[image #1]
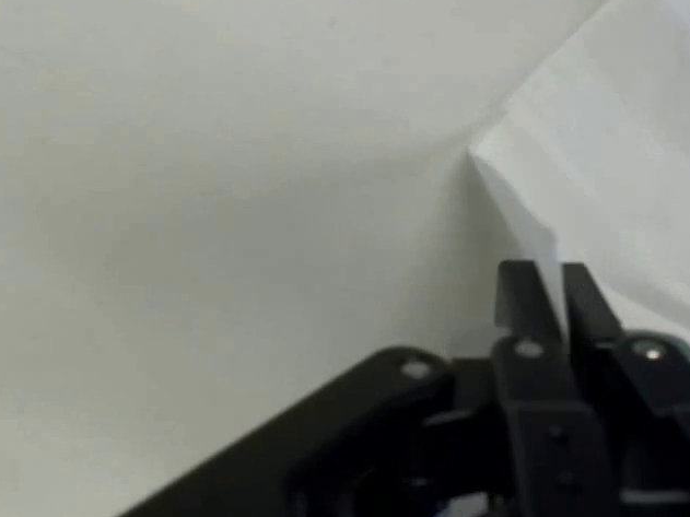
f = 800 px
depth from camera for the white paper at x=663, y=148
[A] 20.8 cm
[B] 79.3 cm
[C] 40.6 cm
A
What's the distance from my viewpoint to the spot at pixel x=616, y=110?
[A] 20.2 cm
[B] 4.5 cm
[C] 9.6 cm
A
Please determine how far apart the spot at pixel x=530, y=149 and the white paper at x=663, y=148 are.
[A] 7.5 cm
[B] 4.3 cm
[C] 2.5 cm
B
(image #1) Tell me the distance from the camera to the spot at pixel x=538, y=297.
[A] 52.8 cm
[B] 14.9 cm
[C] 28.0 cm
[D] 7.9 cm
B
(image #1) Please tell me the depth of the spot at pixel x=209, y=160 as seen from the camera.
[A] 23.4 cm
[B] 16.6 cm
B
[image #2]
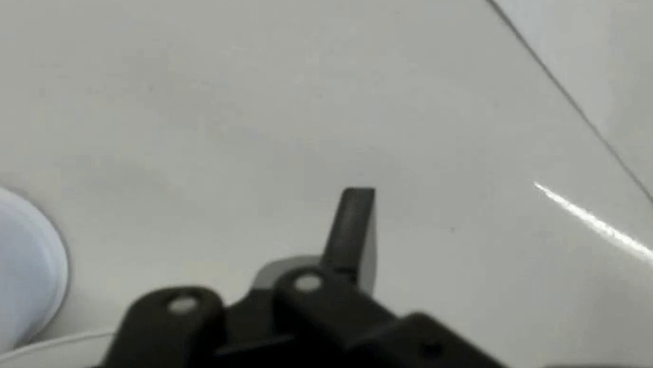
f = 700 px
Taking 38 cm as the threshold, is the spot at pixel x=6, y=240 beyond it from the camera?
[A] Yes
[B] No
B
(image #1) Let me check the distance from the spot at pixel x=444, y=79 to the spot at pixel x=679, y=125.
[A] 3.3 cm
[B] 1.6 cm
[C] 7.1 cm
C
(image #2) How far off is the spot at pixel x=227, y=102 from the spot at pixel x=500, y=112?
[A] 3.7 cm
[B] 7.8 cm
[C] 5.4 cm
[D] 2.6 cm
B
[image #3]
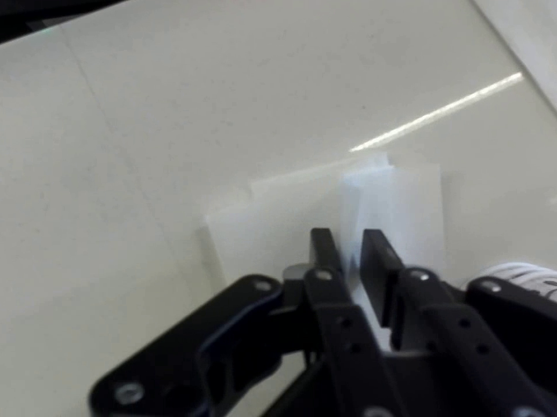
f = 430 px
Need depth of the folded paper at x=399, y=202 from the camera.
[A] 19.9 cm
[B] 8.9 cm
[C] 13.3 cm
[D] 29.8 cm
A
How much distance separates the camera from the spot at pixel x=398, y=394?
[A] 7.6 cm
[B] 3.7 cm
A
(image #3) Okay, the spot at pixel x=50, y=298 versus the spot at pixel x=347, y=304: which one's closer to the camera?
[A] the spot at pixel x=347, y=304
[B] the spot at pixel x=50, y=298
A
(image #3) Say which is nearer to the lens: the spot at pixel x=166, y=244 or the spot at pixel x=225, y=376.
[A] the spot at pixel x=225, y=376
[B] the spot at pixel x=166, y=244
A
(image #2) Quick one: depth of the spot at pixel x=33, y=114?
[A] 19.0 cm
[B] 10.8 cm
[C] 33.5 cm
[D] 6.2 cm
A
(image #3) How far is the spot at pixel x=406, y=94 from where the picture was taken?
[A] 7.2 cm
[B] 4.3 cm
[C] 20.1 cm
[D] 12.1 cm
C
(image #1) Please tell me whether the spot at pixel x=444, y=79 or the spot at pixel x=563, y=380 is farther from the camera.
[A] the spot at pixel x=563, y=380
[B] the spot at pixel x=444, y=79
B
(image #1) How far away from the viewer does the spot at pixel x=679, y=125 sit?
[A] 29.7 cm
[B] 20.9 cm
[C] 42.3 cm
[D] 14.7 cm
B
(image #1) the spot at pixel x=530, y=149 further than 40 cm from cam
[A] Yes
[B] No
B
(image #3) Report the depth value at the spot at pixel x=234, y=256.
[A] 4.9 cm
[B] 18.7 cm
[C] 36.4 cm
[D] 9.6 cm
B
